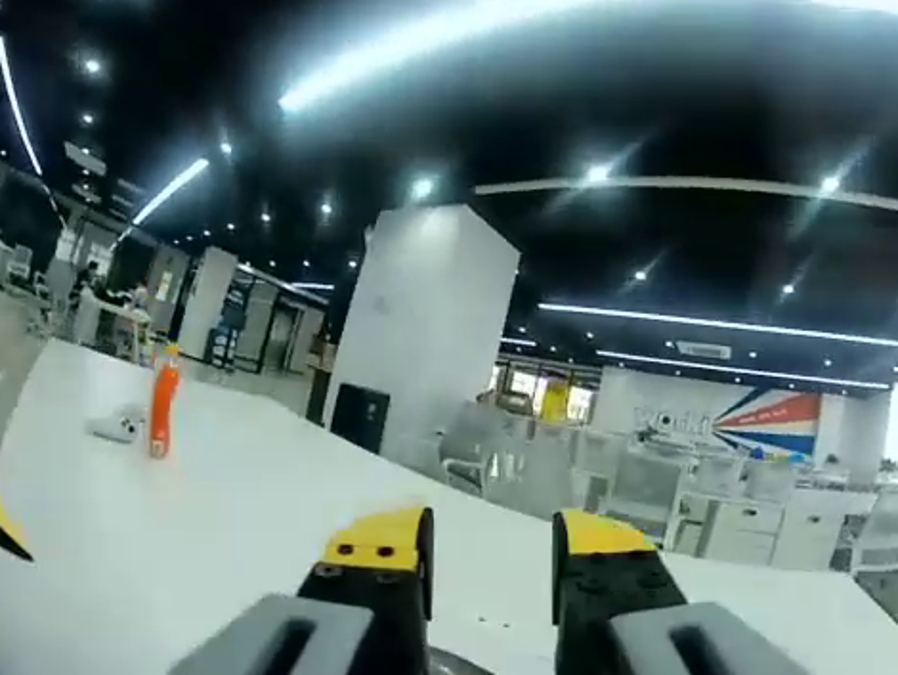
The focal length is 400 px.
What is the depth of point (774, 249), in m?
3.100
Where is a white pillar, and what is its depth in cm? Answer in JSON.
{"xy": [430, 297], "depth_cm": 326.0}
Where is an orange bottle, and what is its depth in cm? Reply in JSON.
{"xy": [167, 373], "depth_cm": 57.5}
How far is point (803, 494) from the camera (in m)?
1.729
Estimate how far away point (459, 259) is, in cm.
343.7
